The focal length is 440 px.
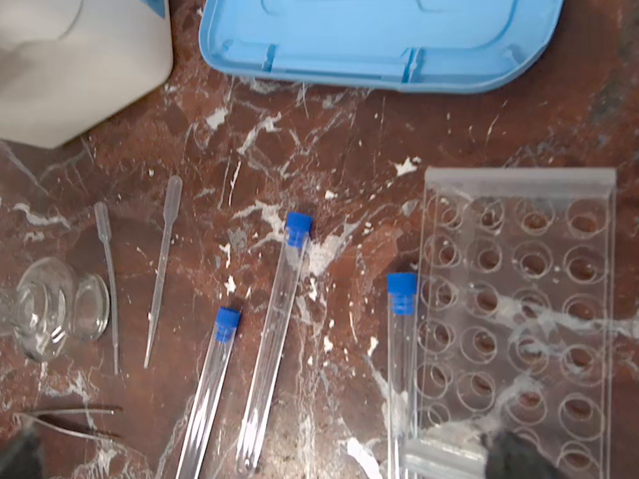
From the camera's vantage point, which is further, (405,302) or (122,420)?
(122,420)

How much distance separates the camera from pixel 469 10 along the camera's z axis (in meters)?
0.258

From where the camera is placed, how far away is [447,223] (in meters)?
0.255

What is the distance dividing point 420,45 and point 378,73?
2.8 centimetres

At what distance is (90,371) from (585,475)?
347mm

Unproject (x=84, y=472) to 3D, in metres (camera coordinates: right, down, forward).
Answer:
(-0.196, 0.179, 0.358)

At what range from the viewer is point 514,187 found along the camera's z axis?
0.216 metres

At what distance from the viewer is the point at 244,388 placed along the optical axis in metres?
0.301

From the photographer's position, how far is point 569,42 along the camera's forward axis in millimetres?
240

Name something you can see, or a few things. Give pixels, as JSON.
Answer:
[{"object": "clear many-holed rack", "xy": [517, 292]}]

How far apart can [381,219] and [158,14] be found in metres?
0.254

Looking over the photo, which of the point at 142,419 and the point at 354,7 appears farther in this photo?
the point at 142,419

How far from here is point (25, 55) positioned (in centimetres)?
27.8

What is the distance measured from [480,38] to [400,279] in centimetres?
13.4

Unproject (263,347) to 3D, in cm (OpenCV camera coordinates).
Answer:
(-3.9, 6.4, 29.0)

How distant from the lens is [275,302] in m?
0.292

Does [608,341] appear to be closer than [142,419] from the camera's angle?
Yes

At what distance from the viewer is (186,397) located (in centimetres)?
32.2
